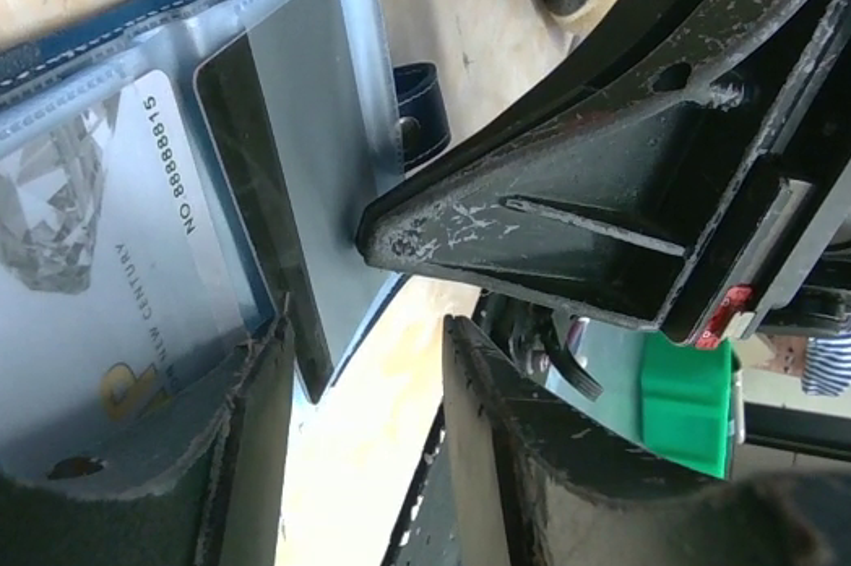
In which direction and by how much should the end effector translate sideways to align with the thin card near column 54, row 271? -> 0.043 m left
